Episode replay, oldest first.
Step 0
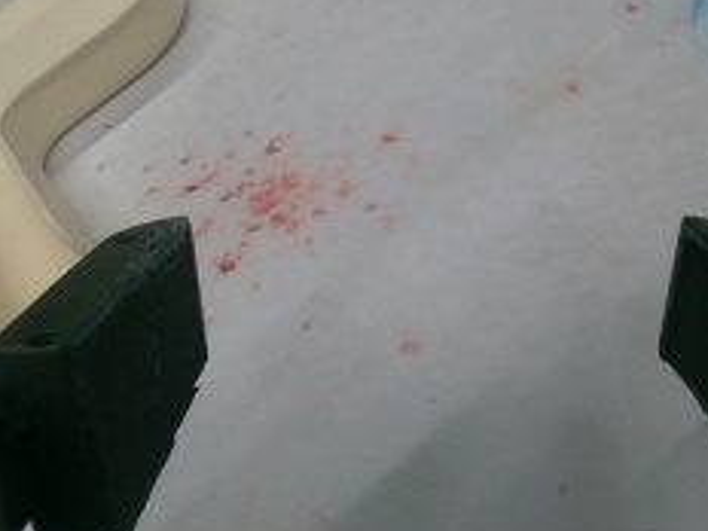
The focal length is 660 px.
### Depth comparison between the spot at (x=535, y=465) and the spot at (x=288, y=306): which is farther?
The spot at (x=288, y=306).

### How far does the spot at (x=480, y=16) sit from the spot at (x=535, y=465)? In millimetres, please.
123 millimetres.

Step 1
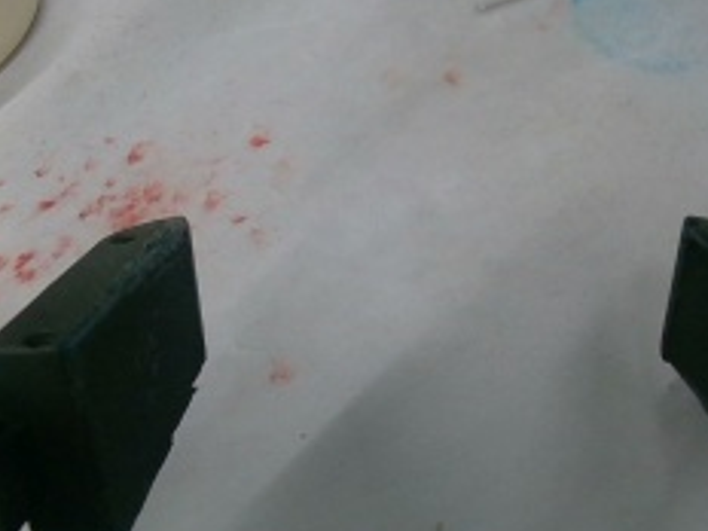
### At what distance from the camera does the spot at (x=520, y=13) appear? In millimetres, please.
152 millimetres.

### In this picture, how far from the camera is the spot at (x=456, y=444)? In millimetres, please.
110 millimetres.

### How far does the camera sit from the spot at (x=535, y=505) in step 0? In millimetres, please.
111 millimetres.

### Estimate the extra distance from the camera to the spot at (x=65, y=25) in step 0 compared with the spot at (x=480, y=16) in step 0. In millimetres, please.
67 millimetres.

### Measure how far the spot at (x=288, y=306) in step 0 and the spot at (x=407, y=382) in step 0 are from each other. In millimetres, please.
35 millimetres.

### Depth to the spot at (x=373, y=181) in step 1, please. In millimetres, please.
141 millimetres.

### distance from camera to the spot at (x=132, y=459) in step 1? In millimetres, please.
84 millimetres.

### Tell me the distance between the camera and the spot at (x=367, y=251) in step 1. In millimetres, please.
133 millimetres.

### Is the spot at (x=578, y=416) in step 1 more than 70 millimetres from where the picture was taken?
Yes.

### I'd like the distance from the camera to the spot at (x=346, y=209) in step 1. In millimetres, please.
140 millimetres.

